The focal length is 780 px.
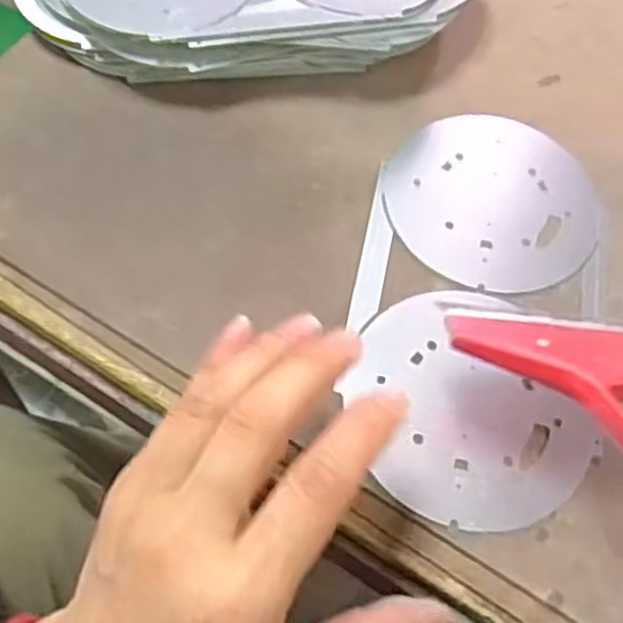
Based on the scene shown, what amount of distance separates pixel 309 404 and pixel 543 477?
0.11m

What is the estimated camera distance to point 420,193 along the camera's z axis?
0.35m

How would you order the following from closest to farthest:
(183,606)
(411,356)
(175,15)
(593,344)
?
1. (183,606)
2. (593,344)
3. (411,356)
4. (175,15)

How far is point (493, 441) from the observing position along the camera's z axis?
305 millimetres

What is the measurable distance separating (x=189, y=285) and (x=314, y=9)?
14.6 centimetres

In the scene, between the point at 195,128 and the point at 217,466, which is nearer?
the point at 217,466

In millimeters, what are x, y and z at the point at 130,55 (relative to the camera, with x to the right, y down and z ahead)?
(-85, -120, 358)

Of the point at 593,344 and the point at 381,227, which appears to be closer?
the point at 593,344

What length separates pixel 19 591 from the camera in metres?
0.33

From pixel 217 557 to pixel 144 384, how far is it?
0.10 metres

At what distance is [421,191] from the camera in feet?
1.17

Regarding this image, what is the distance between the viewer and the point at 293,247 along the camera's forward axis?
0.34m

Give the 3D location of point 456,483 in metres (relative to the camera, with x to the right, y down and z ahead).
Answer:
(0.053, 0.063, 0.296)

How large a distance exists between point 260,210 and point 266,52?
7.7cm

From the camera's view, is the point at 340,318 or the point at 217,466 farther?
the point at 340,318

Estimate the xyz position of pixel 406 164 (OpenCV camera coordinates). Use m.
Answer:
(0.044, -0.068, 0.362)

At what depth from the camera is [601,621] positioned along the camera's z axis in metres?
0.28

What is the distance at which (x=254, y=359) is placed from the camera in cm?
25.1

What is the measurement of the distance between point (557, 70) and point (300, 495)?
10.87 inches

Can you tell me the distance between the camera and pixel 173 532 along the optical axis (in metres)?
0.23

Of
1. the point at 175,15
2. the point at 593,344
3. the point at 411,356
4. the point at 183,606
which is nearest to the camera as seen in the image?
the point at 183,606

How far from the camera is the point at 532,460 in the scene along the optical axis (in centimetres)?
30.3

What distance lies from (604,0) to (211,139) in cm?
23.9
